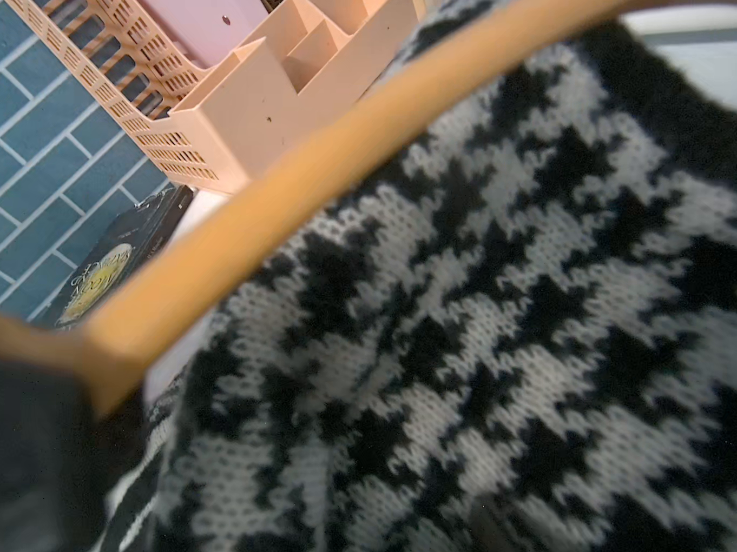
Input: Across and up/down, how far is the knit near [527, 310] from where the TCP is pointing?
Output: 0.050 meters right, 0.048 meters up
